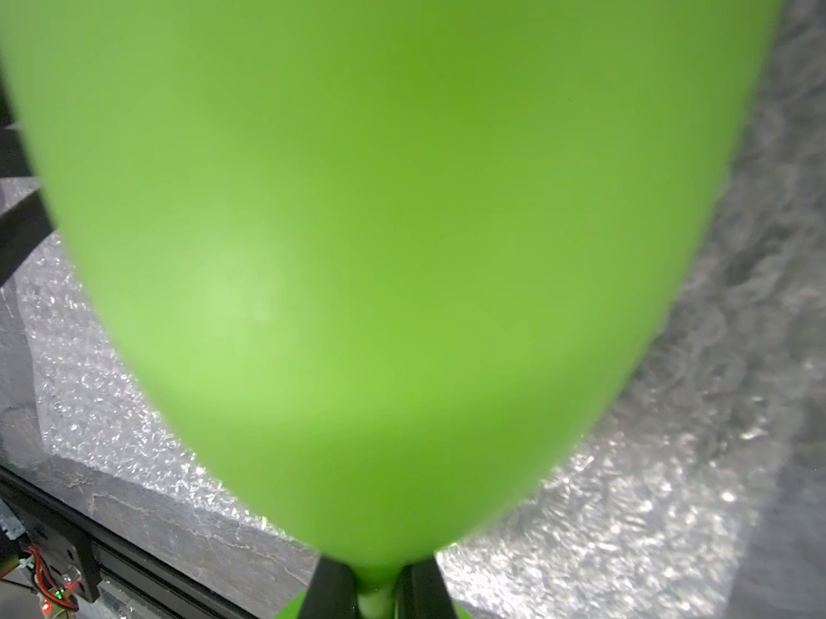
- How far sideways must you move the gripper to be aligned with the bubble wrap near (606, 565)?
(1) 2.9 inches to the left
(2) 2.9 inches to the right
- (2)
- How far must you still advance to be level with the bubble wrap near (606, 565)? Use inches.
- 0.6 inches.
